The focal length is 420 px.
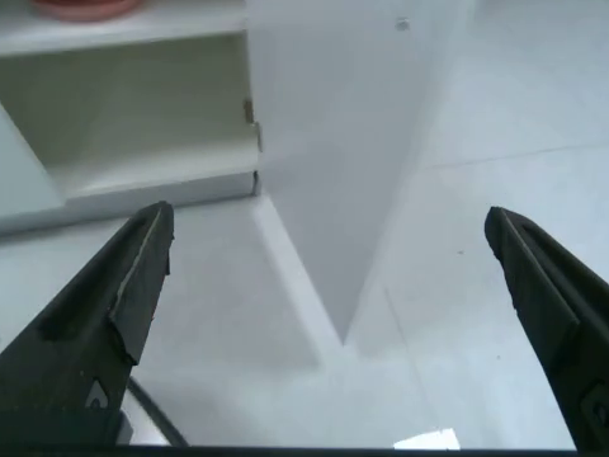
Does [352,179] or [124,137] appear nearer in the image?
[352,179]

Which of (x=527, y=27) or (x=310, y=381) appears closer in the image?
(x=310, y=381)

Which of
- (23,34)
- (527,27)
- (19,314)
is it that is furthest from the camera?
(527,27)

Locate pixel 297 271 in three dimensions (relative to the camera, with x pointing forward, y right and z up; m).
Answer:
(0.796, -0.013, -0.083)

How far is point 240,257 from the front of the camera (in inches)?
32.02

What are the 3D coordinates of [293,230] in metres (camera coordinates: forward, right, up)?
(0.681, -0.017, -0.004)

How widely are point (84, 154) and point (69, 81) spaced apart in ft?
0.771

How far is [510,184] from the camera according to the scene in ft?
3.042

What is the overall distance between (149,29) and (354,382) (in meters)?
0.614

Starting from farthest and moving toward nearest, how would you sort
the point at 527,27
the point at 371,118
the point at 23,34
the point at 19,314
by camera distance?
the point at 527,27 > the point at 19,314 > the point at 23,34 > the point at 371,118

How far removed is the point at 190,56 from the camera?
0.967 meters

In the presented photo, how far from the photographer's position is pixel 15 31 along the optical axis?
0.547 metres

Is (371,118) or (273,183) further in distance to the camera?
(273,183)

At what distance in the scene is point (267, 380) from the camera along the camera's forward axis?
26.91 inches

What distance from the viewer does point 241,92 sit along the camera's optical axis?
2.942ft

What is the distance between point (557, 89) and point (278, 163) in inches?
35.62

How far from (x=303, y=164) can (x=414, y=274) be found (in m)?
0.371

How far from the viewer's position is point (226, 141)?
82.3 cm

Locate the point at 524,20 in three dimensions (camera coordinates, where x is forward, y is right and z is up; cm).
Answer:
(130.5, 69.8, 65.8)

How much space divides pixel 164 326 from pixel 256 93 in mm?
432

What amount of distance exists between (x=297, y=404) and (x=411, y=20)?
0.585 meters

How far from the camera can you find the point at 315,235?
0.588 metres

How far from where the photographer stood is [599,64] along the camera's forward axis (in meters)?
1.185
